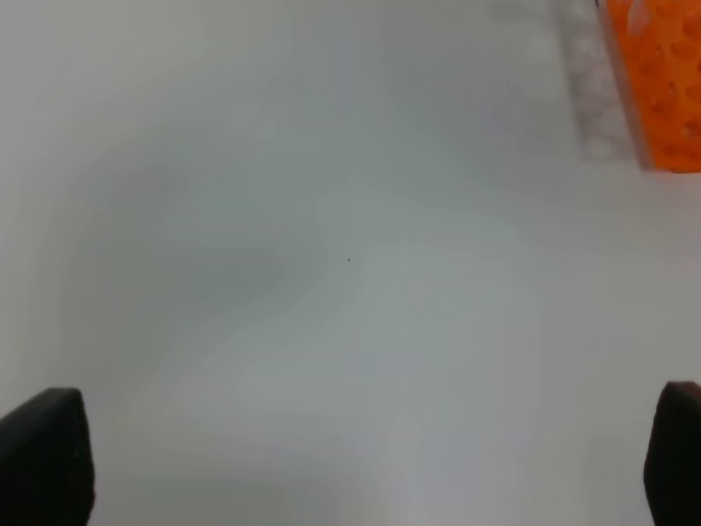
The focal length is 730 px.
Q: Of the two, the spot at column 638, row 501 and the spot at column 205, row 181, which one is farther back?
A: The spot at column 205, row 181
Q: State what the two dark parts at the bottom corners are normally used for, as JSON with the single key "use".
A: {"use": "gripping and holding objects"}
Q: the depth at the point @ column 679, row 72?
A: About 44.6 cm
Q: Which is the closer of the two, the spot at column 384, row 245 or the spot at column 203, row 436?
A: The spot at column 203, row 436
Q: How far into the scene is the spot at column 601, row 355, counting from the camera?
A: About 41.2 cm
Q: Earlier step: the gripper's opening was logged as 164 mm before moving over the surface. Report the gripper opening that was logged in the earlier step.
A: The logged gripper opening was 164 mm.
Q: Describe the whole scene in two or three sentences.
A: A mostly empty, pale grey surface with soft reflections fills the view. Part of a bright orange object with a pattern of round holes or dimples shows in the top right corner. Two dark gripper fingertips reach in from the bottom left and bottom right.
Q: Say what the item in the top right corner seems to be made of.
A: Probably plastic
